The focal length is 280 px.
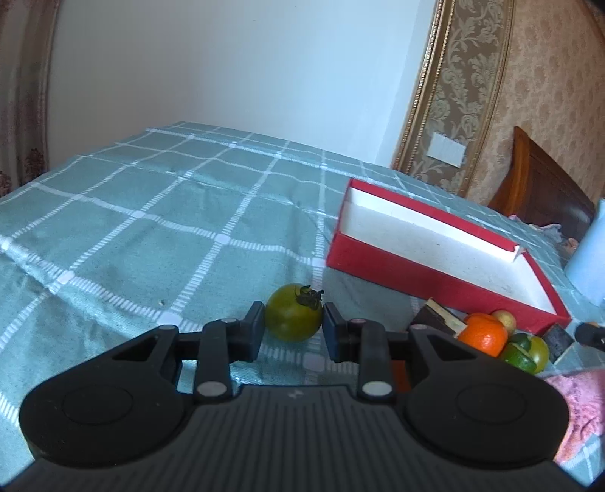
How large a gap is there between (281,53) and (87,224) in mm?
755

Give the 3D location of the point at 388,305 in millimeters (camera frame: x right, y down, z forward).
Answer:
(75, 53, 214)

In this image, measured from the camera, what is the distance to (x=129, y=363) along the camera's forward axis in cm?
6.4

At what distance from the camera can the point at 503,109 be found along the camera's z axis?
0.862m

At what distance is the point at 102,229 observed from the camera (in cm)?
20.4

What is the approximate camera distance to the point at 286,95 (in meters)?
0.783

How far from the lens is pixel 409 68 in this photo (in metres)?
0.750

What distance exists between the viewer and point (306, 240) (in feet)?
0.895

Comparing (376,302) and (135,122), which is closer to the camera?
(376,302)

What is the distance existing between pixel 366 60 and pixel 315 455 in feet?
3.155

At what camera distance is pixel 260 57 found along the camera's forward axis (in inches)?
27.88

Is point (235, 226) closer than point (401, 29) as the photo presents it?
Yes

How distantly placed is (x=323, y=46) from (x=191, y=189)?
0.697 metres

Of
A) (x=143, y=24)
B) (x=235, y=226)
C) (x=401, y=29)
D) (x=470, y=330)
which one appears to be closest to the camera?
(x=470, y=330)

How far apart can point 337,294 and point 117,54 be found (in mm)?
929

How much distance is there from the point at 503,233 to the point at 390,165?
1.484ft

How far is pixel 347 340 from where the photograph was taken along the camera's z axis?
0.102 meters

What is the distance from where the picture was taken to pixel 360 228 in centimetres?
32.2

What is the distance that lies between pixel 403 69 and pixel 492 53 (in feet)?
1.331

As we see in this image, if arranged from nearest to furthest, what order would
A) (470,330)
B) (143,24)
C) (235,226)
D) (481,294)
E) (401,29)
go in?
(470,330) → (481,294) → (235,226) → (143,24) → (401,29)

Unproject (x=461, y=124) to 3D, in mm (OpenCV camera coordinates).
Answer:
(600, -413, 825)

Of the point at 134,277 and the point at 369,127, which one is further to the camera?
the point at 369,127

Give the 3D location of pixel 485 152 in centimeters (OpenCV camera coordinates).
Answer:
(80.7, -36.9, 95.8)
